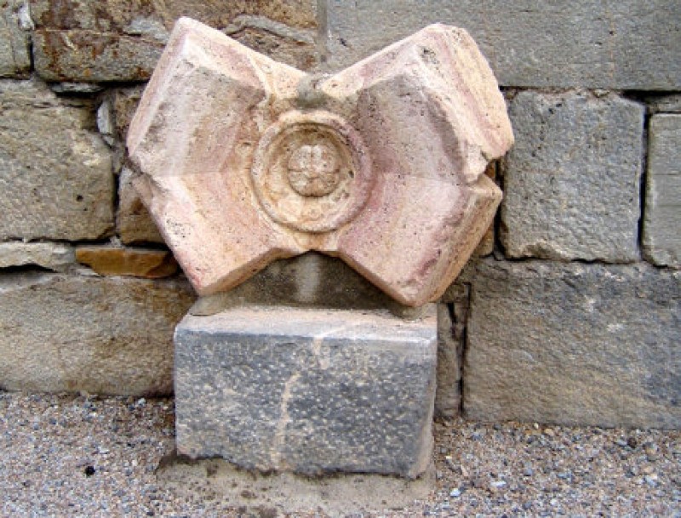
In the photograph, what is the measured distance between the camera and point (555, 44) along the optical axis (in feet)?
6.42

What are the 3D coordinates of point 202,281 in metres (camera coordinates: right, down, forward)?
(-0.34, 0.06, 1.72)

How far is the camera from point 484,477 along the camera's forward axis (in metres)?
1.93

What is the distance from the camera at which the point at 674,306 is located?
206 centimetres

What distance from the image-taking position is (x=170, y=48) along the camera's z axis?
5.79ft

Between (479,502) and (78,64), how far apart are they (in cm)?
170

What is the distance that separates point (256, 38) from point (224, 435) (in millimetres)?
1132

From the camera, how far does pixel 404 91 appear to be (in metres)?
1.62

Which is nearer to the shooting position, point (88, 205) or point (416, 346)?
point (416, 346)

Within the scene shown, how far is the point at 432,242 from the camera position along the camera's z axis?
166 cm

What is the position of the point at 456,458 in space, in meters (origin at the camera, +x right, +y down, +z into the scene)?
(0.34, 0.58, 2.03)

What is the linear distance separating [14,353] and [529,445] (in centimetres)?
170

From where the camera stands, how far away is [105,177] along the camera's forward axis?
2199 mm

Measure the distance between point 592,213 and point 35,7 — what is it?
176 centimetres

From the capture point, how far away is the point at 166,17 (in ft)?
6.72

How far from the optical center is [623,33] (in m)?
1.94

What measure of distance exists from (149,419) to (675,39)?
1.93 m

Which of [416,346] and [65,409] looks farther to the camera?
[65,409]

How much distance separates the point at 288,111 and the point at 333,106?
121 millimetres

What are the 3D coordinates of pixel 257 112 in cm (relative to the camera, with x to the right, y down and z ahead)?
(-21, -37, 176)

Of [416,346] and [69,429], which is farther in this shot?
[69,429]
